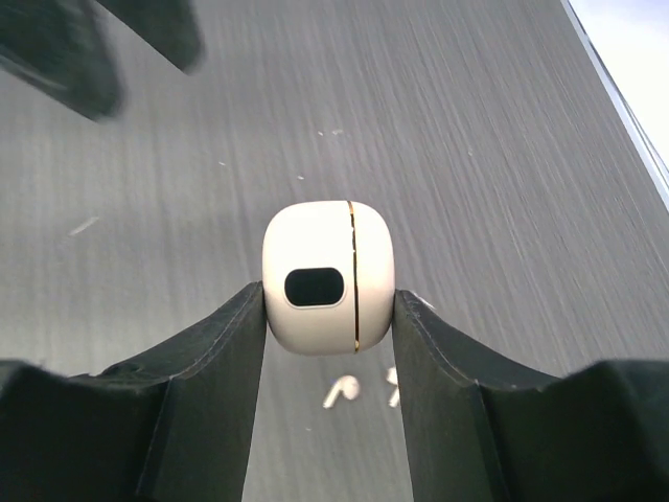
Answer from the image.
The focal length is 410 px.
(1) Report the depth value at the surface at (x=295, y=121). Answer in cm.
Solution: 40.8
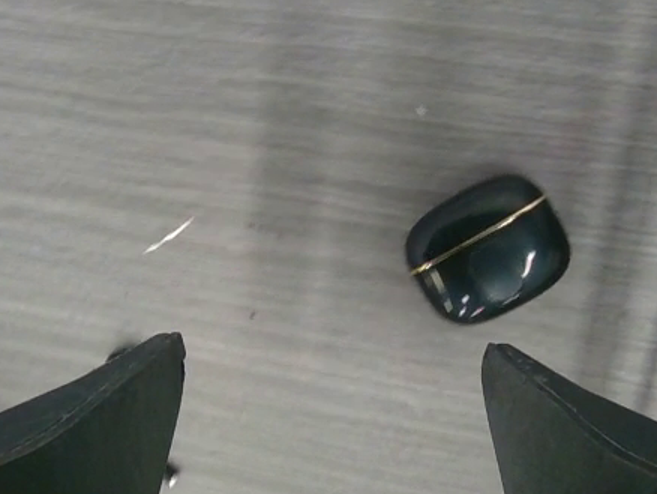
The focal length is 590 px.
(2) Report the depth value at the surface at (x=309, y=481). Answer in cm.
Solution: 24.7
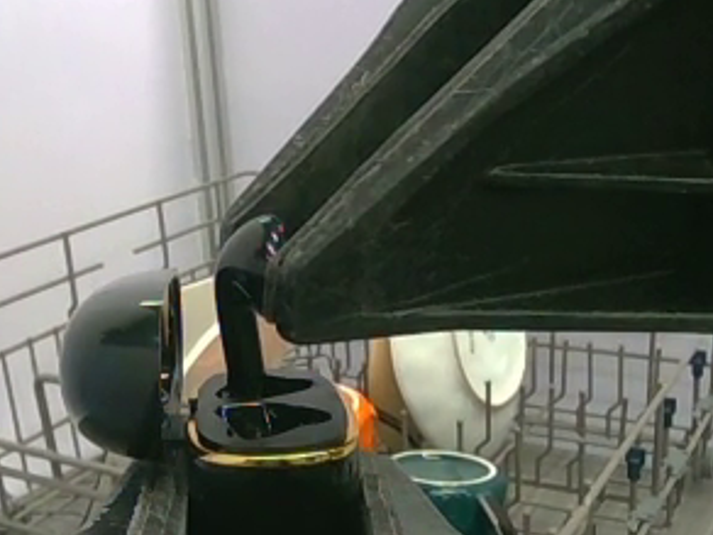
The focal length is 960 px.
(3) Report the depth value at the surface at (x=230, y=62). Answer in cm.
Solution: 104.1
